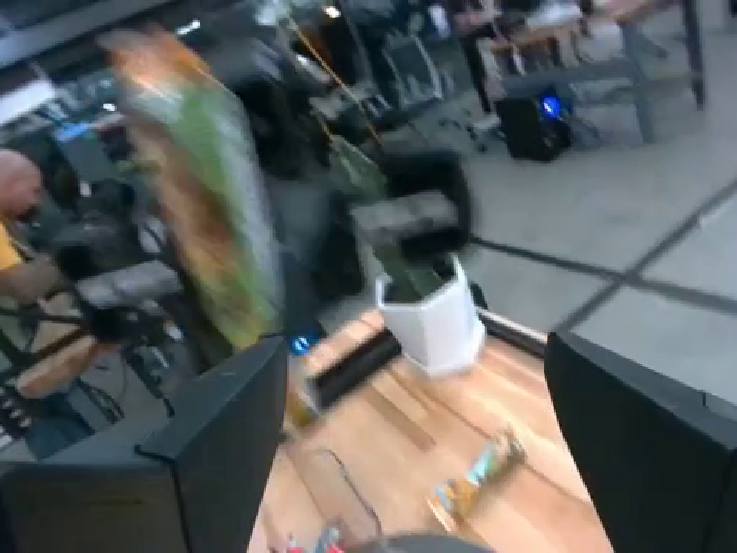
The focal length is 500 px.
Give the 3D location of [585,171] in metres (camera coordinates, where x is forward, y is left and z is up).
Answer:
(3.144, -1.385, 0.671)

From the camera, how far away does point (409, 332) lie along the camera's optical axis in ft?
2.356

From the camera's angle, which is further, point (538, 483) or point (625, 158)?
point (625, 158)

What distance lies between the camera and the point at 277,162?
0.227 meters

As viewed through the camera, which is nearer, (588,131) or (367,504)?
(367,504)

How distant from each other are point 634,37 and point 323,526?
10.729 ft

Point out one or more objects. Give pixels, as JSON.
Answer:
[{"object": "blurred wrapper", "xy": [206, 231]}]

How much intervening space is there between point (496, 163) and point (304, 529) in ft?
12.197

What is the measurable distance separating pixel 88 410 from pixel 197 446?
6.058ft

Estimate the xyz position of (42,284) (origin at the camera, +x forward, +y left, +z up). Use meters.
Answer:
(1.827, 1.179, -0.030)

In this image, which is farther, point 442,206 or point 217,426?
point 442,206

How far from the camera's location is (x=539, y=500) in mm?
515

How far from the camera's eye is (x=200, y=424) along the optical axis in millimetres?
67

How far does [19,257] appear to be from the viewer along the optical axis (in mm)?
1795

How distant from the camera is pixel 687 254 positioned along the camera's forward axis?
2.065m

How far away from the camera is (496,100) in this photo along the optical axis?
3605mm

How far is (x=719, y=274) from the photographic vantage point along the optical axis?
6.175ft

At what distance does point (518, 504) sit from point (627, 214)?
238.3 cm
